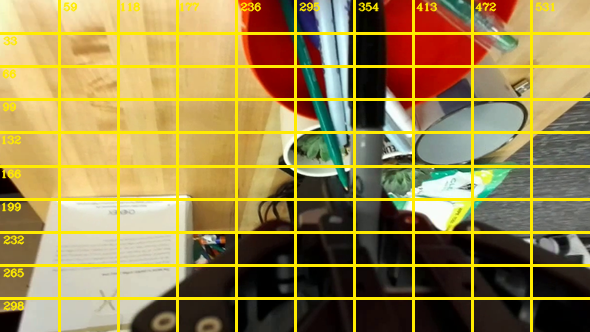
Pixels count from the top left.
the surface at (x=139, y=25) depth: 10.0 in
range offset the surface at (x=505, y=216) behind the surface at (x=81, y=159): 124.8 in
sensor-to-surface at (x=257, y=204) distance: 19.7 in
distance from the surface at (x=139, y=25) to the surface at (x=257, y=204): 11.7 in
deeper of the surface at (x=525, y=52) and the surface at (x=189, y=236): The surface at (x=189, y=236)
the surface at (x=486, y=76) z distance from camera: 9.1 in
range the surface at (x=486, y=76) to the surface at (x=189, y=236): 14.1 in
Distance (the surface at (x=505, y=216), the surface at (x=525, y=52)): 147.8 in
